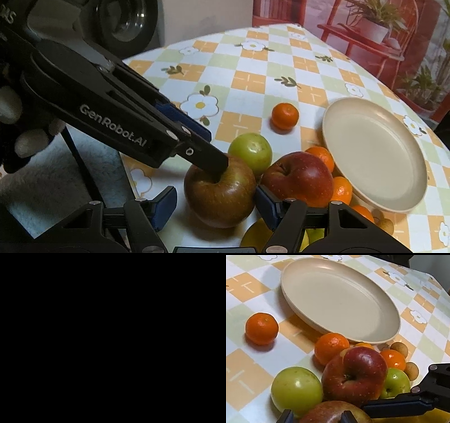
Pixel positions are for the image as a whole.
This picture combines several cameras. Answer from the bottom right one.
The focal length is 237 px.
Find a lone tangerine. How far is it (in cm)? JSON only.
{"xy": [261, 329], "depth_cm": 24.6}
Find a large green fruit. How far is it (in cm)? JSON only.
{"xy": [296, 391], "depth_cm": 19.8}
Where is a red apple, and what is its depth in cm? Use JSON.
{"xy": [353, 377], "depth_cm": 21.6}
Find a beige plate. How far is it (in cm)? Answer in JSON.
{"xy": [339, 301], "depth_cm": 36.4}
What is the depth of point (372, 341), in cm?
31.7
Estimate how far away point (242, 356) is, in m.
0.245
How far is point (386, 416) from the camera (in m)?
0.184
